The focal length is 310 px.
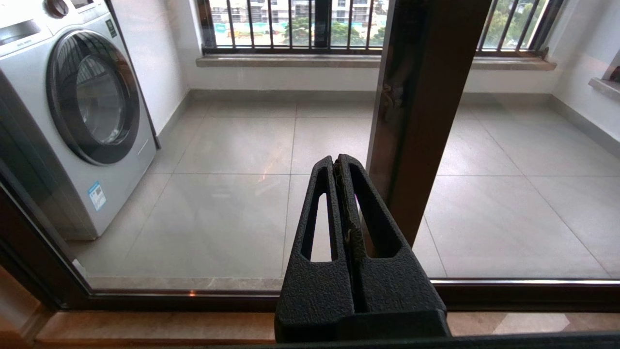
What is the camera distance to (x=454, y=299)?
2.878 ft

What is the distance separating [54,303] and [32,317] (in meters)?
0.060

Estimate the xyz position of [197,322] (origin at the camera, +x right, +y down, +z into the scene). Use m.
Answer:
(-0.368, 0.470, 0.997)

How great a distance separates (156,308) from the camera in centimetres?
102.4

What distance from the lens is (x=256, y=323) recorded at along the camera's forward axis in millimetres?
988

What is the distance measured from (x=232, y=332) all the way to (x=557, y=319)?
0.986 m

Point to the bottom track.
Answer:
[245,302]

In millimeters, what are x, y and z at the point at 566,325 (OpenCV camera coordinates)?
(739, 431, 886)

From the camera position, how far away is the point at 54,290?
0.985m

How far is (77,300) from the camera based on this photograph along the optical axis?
1.027 m

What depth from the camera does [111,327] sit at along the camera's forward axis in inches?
38.95

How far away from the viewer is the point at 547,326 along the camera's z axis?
2.893ft

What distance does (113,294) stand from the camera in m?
1.028

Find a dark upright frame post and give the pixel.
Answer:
[416,111]
